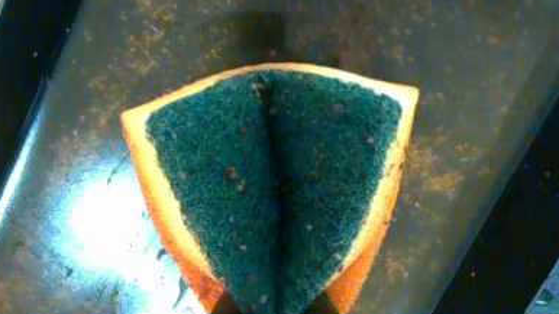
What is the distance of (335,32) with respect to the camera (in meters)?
0.168

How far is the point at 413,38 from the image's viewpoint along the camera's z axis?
6.75 inches

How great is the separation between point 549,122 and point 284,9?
0.110 metres

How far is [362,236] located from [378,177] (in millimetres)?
11

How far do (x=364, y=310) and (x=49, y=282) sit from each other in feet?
0.410

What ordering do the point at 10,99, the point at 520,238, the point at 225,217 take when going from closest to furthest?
1. the point at 225,217
2. the point at 10,99
3. the point at 520,238

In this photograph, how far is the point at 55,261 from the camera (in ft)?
0.592

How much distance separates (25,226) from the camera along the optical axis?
0.176 metres

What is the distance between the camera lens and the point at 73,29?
0.525 ft

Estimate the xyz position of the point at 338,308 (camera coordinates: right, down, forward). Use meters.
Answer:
(0.010, 0.027, 0.085)

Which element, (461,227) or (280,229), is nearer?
(280,229)

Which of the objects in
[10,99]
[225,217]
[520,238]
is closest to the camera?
[225,217]

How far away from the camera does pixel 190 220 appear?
0.083 metres

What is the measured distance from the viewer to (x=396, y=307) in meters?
0.197

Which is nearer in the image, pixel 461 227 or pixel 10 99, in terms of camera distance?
pixel 10 99

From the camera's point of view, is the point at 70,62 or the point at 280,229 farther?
the point at 70,62

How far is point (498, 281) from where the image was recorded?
0.173 metres

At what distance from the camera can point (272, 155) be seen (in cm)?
9.0

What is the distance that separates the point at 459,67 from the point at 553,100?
0.041 meters

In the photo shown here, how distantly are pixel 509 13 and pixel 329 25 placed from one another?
6.7cm

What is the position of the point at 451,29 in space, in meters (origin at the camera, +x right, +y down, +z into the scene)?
(0.063, -0.047, 0.172)

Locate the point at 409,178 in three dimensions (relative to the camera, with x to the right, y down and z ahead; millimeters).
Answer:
(50, 8, 184)

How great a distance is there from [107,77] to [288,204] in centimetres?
10.8
